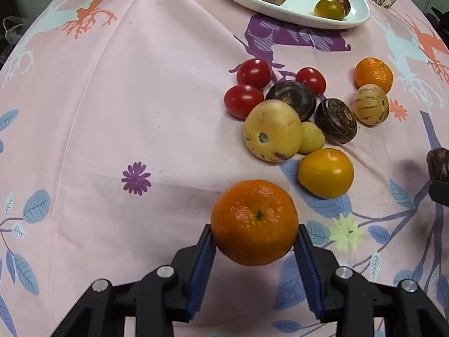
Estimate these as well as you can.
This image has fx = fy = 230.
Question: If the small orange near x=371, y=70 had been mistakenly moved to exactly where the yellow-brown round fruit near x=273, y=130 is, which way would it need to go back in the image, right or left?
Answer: right

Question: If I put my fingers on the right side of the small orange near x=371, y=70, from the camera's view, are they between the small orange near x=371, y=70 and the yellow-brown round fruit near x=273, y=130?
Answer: no

